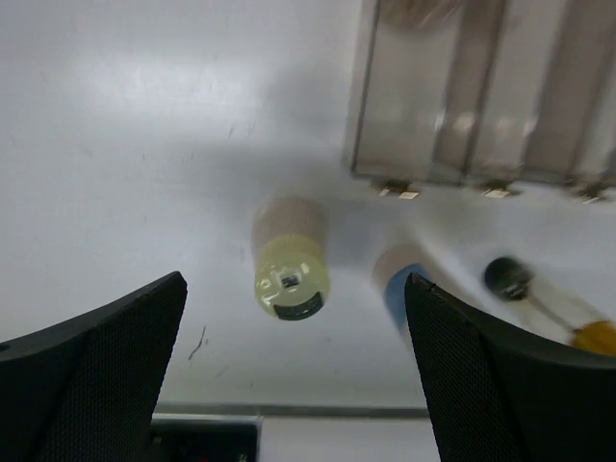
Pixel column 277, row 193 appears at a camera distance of 12.9in.
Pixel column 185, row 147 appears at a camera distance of 12.2in.
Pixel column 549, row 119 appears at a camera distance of 12.9in.
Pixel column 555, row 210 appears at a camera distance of 14.0in.
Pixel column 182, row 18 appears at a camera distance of 11.1in.
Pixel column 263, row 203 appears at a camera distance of 13.0in.
